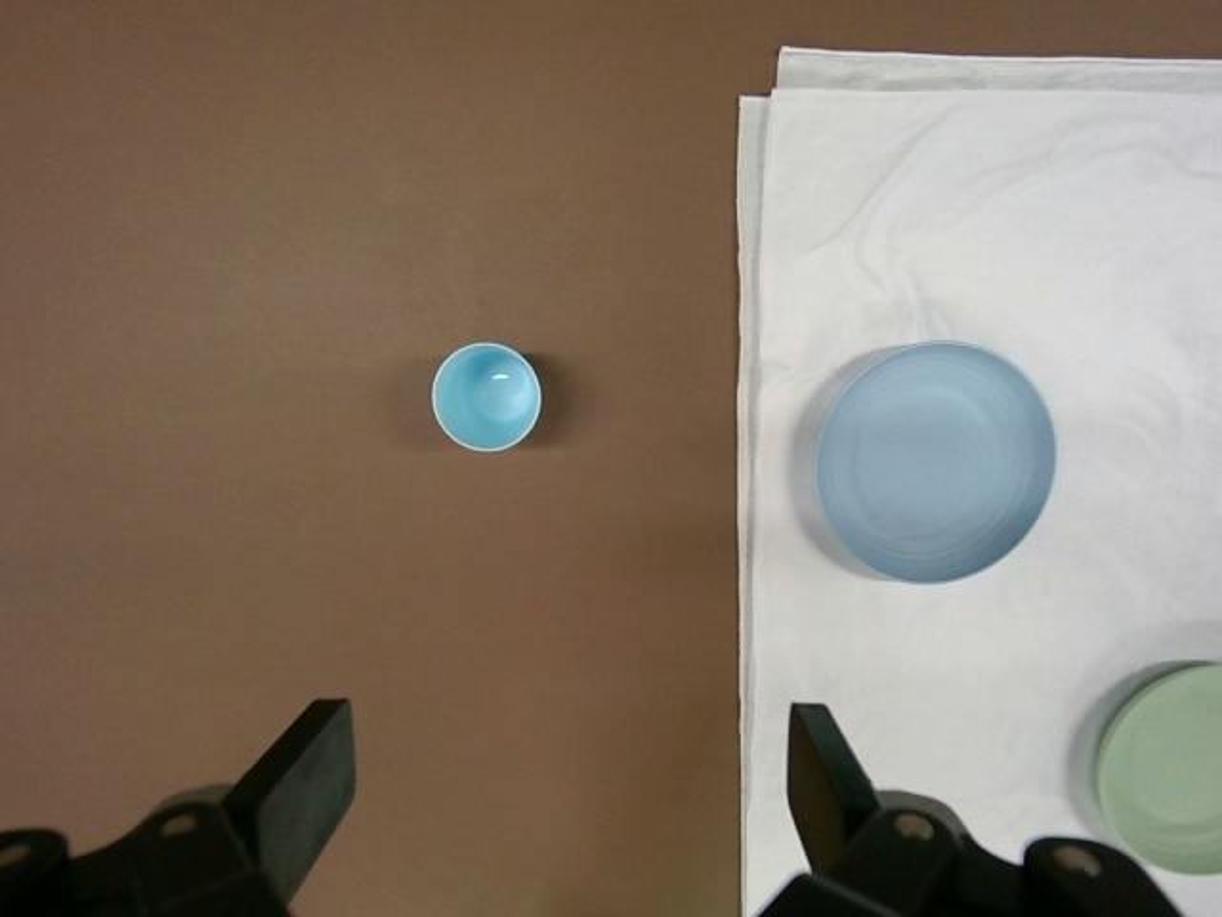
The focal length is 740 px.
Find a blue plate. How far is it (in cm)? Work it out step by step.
Location: (936, 444)
Opposite edges: (848, 549), (1022, 374)
Span in the image = √((1022 − 848)² + (549 − 374)²) = 247 px
Actual span ≈ 19.9 cm
Distance from the camera = focal length × actual span / span in the image = 740 × 19.9 / 247 = 59.6 cm
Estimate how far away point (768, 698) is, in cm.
64.4
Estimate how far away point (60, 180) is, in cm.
56.9
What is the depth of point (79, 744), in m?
0.639
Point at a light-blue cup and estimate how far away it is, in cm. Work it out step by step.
Location: (485, 386)
Opposite edges: (432, 397), (541, 397)
Span in the image = 541 − 432 = 109 px
Actual span ≈ 8.6 cm
Distance from the camera = focal length × actual span / span in the image = 740 × 8.6 / 109 = 58.4 cm
